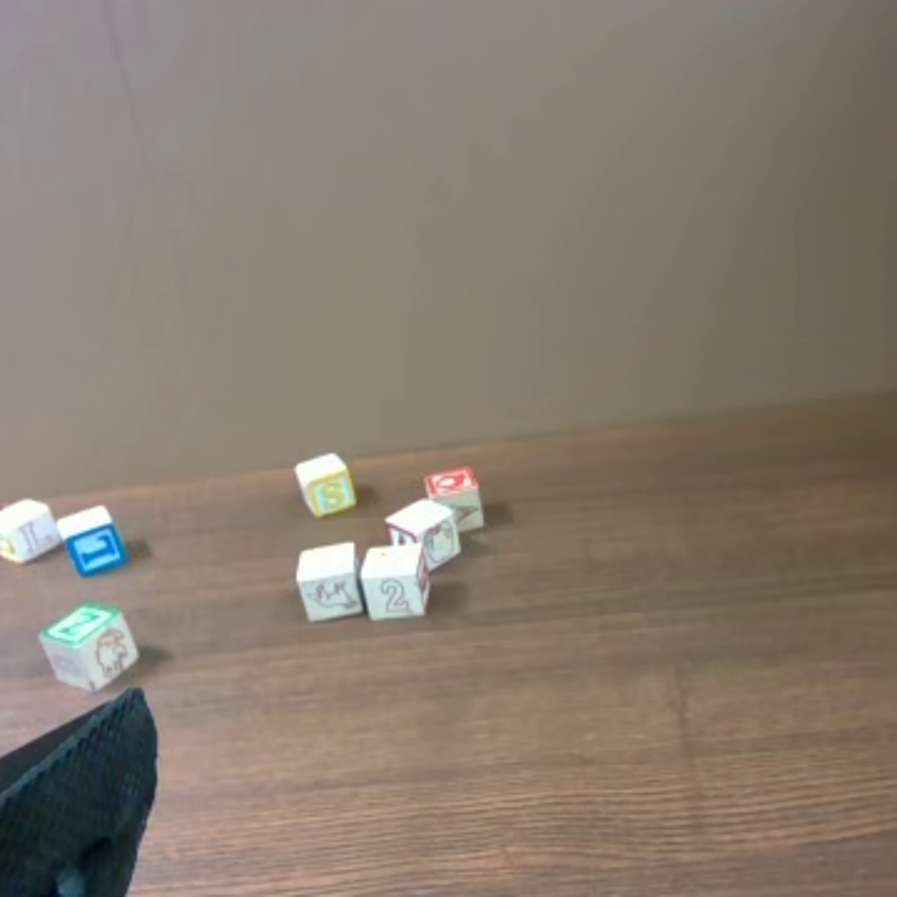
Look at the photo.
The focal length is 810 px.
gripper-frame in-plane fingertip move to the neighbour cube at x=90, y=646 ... left 0.23 m / down 0.19 m
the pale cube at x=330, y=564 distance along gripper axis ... 0.30 m
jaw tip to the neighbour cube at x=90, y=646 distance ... 0.39 m
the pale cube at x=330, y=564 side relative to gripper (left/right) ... left
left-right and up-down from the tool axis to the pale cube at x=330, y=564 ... left 0.12 m / down 0.17 m
